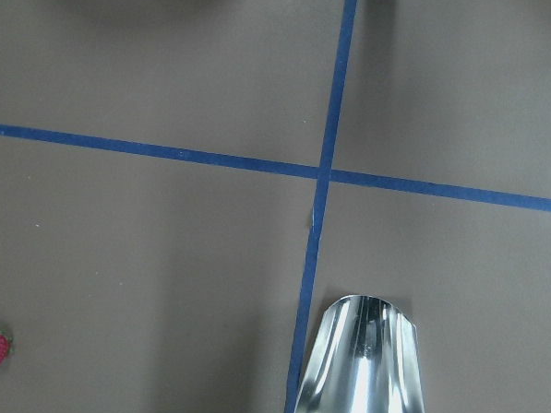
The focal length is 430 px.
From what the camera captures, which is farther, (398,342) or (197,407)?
(197,407)

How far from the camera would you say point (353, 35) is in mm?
355

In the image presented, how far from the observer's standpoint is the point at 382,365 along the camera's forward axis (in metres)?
0.325

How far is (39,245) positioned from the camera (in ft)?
1.223

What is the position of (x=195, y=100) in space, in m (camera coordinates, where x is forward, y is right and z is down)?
(0.365, -0.069, -0.091)

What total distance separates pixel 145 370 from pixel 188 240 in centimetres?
11.7

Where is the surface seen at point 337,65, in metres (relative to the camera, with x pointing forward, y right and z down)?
(0.355, 0.051, -0.117)

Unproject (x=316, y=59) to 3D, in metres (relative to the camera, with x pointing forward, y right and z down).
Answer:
(0.357, 0.034, -0.123)

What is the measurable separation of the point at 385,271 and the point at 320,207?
0.074 metres

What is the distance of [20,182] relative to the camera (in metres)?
0.376

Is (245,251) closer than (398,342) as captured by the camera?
No

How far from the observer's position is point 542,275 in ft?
1.103

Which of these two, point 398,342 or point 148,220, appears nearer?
point 398,342

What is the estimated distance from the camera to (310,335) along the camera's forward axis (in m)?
0.350

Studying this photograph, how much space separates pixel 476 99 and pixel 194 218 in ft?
0.823

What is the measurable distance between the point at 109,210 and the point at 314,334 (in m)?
0.203

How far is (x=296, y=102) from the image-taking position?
0.357 meters

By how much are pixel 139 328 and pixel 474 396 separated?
27.9cm

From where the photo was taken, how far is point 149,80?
0.369 m

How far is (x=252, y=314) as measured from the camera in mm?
355

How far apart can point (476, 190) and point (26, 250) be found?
385 millimetres
